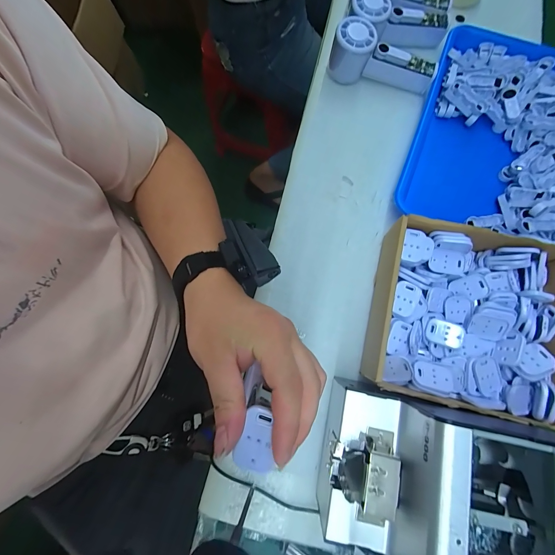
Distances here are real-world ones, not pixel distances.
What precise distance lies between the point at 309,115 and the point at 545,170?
13.35 inches

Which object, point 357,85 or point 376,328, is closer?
point 376,328

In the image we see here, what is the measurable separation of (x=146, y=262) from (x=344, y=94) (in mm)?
387

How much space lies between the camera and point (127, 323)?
12.04 inches

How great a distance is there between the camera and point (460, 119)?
0.396 meters

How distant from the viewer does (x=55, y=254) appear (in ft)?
0.741

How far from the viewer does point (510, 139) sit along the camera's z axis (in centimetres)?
38.0

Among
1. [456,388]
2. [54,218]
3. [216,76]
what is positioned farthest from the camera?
[216,76]

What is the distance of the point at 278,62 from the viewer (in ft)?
2.224

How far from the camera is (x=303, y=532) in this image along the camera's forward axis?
309mm

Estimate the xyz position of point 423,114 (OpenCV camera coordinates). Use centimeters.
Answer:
(23.1, -25.6, 42.2)

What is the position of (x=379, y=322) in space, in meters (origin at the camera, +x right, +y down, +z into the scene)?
(0.124, 0.054, 0.334)

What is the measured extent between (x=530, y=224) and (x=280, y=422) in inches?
15.43

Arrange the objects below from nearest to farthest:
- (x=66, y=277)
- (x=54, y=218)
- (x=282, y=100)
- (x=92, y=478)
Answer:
(x=54, y=218) → (x=66, y=277) → (x=92, y=478) → (x=282, y=100)

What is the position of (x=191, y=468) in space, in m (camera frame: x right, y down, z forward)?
(-0.123, 0.275, 0.423)

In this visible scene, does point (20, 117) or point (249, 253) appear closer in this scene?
point (20, 117)

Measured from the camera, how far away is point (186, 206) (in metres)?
0.311

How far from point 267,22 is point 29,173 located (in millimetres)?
676

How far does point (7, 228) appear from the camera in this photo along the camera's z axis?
0.627 feet

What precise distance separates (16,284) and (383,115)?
51.0 cm

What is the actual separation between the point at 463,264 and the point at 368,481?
251mm

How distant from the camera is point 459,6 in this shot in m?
0.442

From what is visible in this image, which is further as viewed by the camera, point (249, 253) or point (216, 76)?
point (216, 76)
